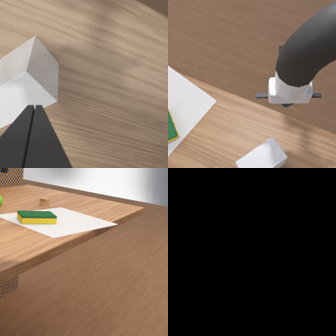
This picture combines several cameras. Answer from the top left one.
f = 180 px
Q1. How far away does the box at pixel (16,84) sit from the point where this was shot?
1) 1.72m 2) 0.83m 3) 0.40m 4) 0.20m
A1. 4

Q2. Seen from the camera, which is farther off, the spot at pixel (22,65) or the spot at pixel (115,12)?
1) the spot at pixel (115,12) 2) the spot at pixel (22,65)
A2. 1

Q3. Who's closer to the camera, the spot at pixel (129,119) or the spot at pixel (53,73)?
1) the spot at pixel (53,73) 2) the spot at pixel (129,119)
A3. 1

